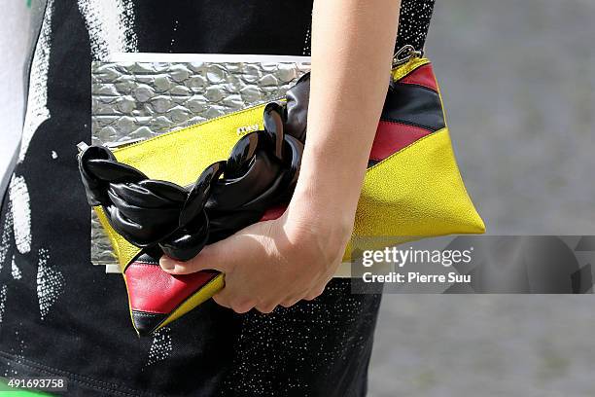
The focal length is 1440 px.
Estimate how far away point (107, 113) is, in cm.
113.1
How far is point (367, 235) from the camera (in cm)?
113.6
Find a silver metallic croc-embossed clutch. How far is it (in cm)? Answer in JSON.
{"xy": [176, 99], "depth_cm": 112.8}
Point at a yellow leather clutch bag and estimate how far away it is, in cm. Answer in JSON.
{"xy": [382, 211], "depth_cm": 112.6}
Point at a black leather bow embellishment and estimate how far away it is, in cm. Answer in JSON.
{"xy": [211, 191], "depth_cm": 105.9}
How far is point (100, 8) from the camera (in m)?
1.154
